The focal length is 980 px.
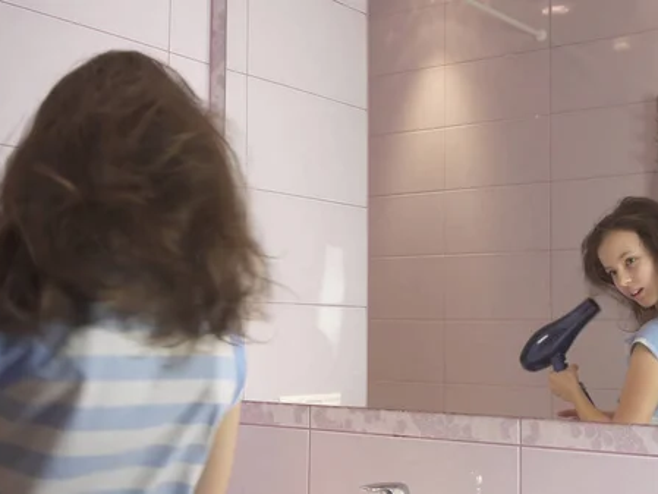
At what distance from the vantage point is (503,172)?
149 cm

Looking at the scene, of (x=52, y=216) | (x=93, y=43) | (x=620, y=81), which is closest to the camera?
(x=52, y=216)

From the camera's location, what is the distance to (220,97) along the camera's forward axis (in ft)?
6.16

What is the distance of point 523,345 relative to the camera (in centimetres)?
145

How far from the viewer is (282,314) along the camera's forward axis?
1812 millimetres

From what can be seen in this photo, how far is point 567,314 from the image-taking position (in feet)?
4.64

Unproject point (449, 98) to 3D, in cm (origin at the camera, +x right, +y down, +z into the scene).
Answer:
(19, -24, 155)

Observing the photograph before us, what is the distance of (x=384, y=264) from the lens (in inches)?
64.2

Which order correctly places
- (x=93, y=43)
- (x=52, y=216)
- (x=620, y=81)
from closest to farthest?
(x=52, y=216)
(x=620, y=81)
(x=93, y=43)

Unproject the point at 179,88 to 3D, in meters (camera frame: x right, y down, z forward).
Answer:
(-0.15, -0.15, 0.95)

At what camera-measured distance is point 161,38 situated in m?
1.84

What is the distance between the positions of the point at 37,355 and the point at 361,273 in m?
0.89

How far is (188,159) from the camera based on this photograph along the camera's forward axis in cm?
90

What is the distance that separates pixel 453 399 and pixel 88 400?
2.51ft

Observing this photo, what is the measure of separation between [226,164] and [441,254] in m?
0.67

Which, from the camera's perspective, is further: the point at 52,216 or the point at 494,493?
the point at 494,493

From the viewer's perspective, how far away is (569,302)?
1417 mm

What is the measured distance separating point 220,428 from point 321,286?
78 cm

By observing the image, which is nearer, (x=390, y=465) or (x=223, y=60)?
(x=390, y=465)

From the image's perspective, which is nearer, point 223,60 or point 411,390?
point 411,390

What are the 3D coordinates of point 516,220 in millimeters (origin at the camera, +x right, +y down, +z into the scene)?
(283, -40, 1469)

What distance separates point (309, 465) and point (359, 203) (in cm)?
45

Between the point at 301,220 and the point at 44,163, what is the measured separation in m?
0.98
